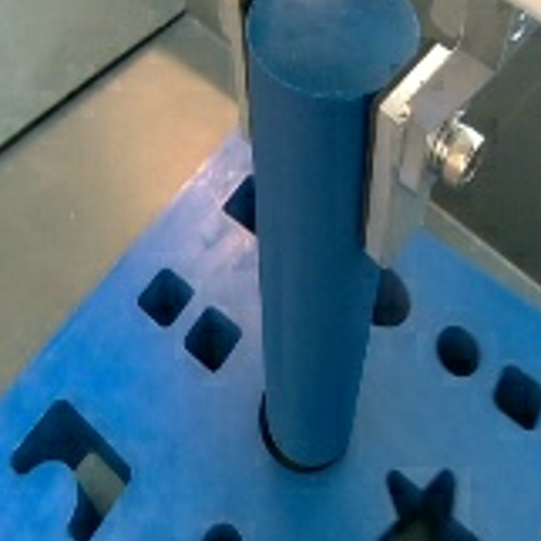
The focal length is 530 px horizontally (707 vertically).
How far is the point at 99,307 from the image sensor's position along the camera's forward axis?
274 mm

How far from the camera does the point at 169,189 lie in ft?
1.233

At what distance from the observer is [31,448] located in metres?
0.247

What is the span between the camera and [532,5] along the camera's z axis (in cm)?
7.4

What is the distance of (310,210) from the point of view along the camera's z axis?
0.124 metres

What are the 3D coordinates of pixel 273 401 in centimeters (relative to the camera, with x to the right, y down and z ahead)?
(0.1, 3.6, 19.2)

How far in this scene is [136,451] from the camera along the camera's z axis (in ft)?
0.778

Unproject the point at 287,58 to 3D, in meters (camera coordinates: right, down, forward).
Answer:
(0.004, -0.033, 0.110)

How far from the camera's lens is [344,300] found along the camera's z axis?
0.474 ft

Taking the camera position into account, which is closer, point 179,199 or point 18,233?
point 179,199

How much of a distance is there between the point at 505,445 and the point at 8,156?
0.361m

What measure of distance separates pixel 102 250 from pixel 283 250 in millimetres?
244

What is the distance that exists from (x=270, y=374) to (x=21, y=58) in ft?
1.061

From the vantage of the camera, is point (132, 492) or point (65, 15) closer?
point (132, 492)

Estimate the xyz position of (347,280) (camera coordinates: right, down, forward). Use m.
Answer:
(0.021, 0.002, 0.139)

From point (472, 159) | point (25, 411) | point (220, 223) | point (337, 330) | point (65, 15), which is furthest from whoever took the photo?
point (65, 15)

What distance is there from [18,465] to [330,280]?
17.8 cm

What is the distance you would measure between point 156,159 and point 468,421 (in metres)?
0.258

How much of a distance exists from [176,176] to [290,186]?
0.892 ft

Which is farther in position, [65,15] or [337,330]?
[65,15]

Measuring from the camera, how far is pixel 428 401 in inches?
9.62

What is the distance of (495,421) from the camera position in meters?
0.239

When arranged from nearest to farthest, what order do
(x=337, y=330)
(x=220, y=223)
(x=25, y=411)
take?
(x=337, y=330) < (x=25, y=411) < (x=220, y=223)
